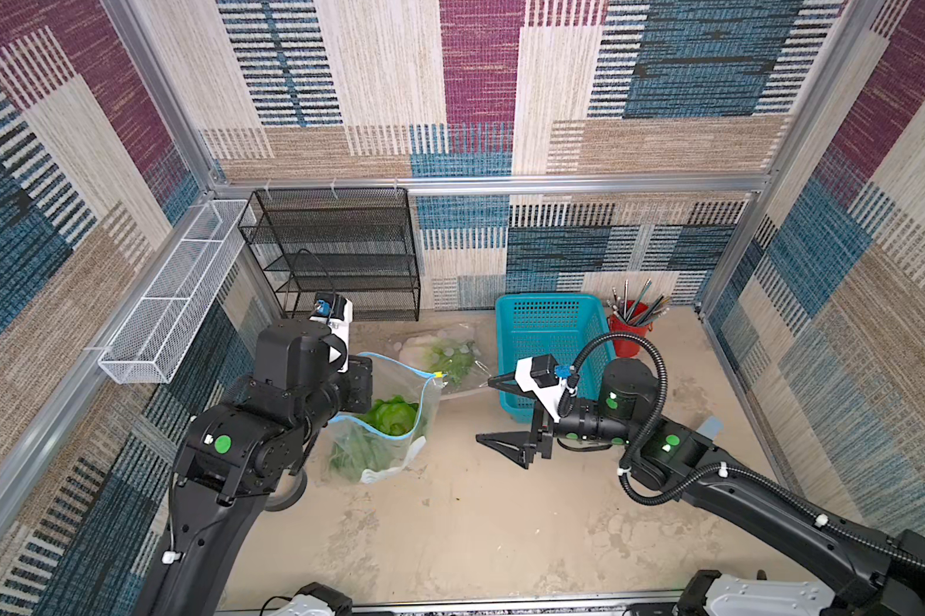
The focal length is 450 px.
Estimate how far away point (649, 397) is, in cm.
50.0
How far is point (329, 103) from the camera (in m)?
0.834
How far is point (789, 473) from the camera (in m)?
0.958
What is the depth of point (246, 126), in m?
0.864
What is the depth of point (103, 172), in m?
0.685
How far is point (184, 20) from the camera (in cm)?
73.0
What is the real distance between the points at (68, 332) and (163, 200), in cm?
32.6
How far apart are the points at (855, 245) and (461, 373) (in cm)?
76.8
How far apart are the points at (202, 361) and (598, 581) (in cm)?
89.2
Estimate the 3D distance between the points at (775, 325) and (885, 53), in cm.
49.9
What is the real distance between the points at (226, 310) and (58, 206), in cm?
42.4
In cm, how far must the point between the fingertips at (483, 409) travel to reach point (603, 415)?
16.5
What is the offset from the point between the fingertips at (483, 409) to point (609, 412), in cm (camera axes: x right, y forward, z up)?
15.2, -8.5, 0.7
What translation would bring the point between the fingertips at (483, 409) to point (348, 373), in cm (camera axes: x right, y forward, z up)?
-16.5, -8.5, 5.5
